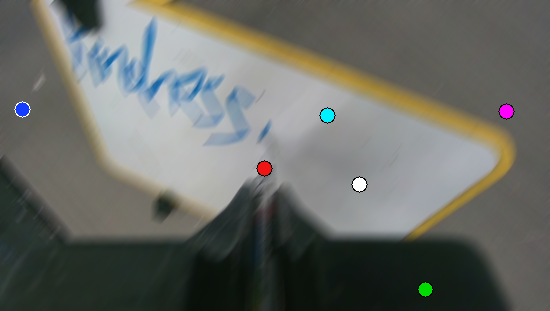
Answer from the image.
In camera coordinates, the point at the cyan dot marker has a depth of 0.162 m.
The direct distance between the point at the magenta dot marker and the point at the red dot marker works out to 0.320 m.
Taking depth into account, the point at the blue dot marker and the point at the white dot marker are 0.413 m apart.
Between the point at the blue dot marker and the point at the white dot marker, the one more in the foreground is the point at the white dot marker.
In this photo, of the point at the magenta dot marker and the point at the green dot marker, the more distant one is the point at the magenta dot marker.
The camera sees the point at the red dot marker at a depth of 0.157 m.
